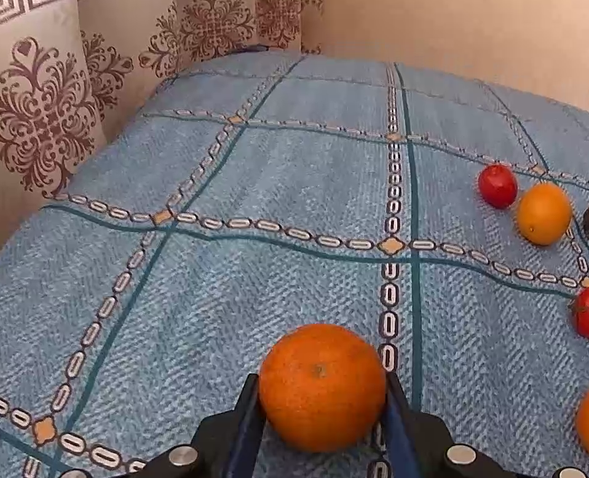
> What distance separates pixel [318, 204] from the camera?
21.1 centimetres
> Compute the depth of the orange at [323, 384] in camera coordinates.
9.3 centimetres
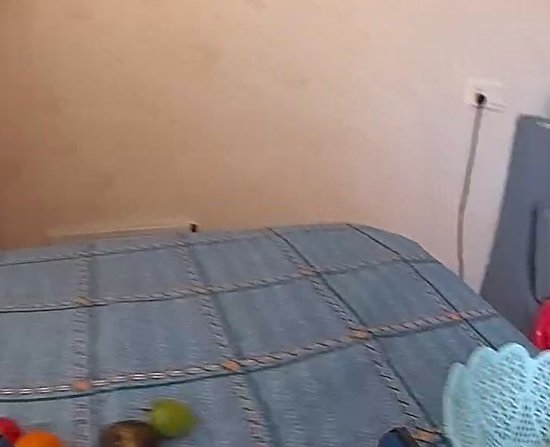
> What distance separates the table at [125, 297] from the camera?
45.7 centimetres
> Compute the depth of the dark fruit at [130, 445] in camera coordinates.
26.1 centimetres
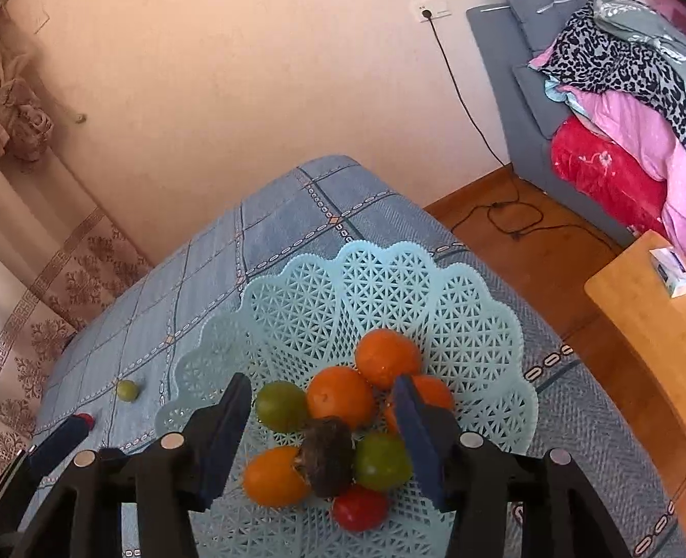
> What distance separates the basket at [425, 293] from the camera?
18.7 centimetres
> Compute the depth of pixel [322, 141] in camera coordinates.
112.7 centimetres
